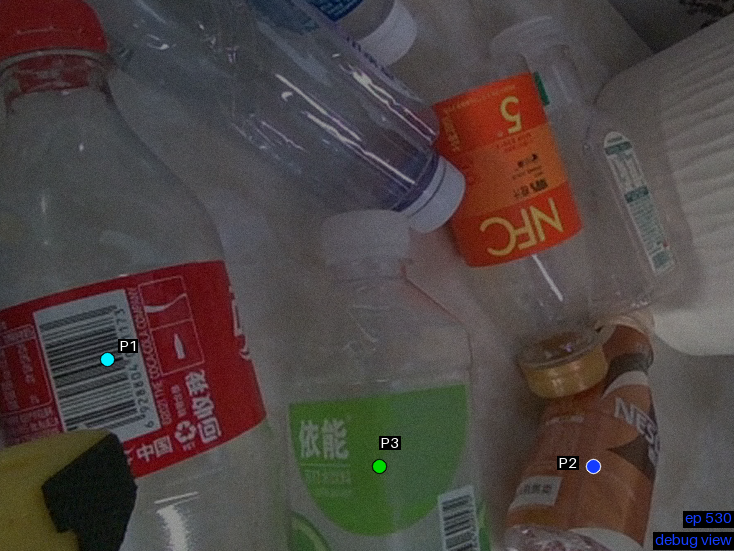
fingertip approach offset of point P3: 8 centimetres
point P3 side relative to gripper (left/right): left
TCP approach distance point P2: 13 centimetres
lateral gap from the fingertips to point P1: left 8 centimetres
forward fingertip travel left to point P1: 5 centimetres
